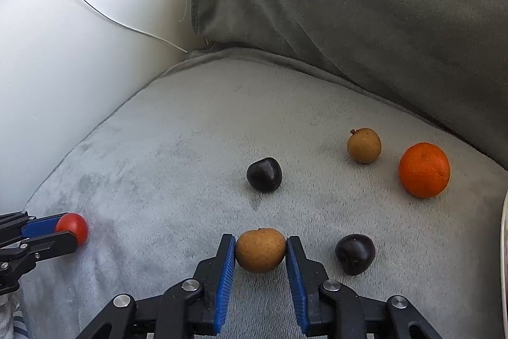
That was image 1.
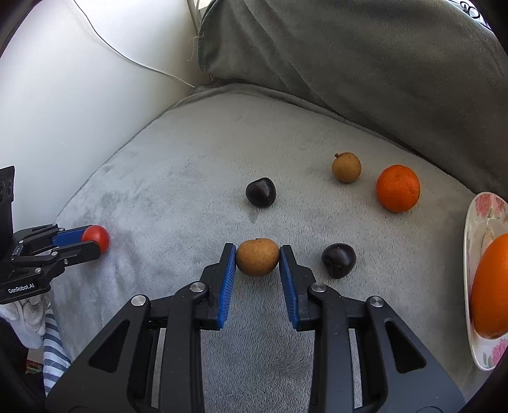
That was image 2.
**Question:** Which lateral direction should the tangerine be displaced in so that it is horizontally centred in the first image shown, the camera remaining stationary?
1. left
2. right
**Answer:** 1. left

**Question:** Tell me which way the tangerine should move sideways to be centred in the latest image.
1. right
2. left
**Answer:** 2. left

